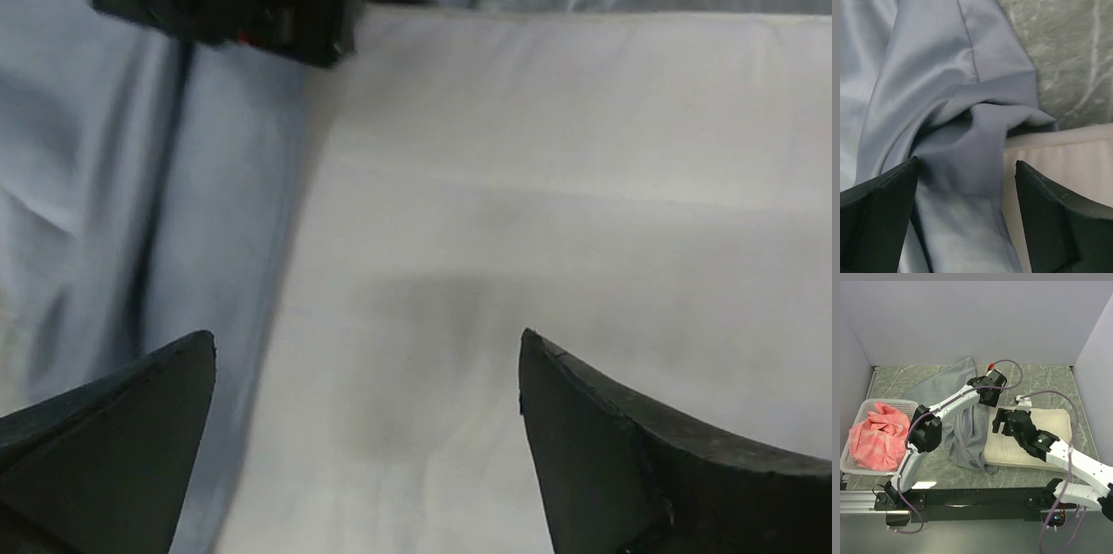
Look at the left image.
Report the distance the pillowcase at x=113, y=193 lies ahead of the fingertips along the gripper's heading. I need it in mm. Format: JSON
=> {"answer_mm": 111}
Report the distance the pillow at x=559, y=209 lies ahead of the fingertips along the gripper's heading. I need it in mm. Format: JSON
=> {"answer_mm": 70}
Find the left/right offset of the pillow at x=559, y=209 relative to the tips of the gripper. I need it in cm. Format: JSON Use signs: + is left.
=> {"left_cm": -6.9}
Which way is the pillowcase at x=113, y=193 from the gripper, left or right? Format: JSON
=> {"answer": "left"}
